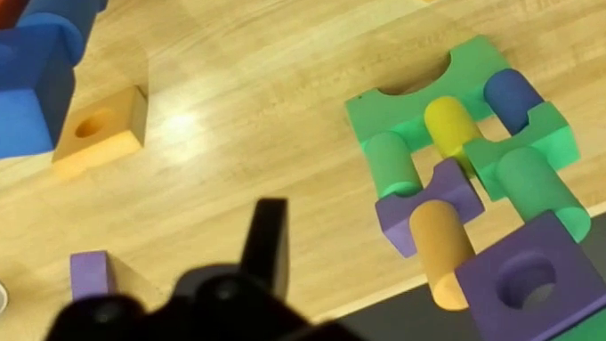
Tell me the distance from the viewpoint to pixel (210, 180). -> 691 millimeters
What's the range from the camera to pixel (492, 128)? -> 628 millimeters
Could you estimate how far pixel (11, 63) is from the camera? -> 346 millimeters
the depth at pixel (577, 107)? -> 688 millimeters
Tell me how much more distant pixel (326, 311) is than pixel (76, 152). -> 285 millimeters
